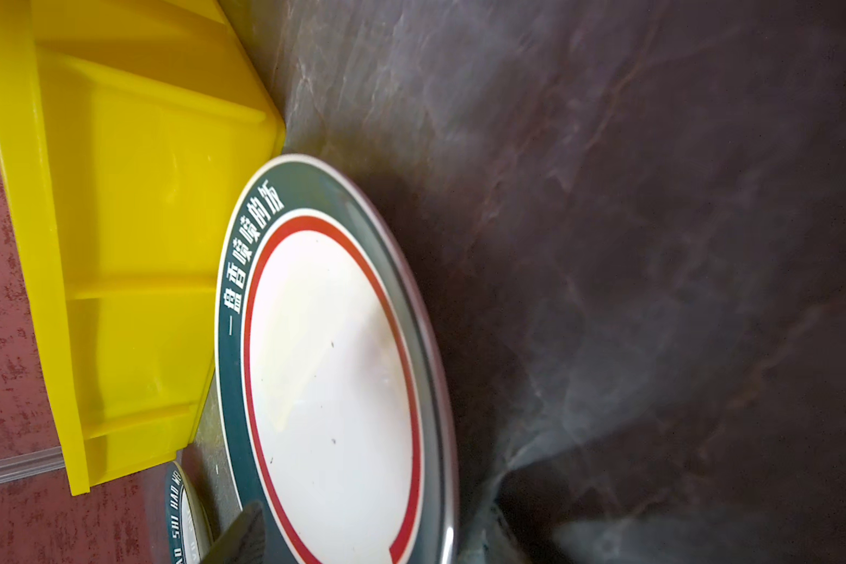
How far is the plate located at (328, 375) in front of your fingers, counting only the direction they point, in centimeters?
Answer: 6.1
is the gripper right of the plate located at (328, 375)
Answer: Yes
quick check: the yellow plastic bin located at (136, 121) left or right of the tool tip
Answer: left
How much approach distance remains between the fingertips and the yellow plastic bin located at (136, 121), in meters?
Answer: 0.085
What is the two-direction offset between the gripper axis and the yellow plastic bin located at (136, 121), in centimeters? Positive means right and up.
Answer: [-8.6, 8.9]
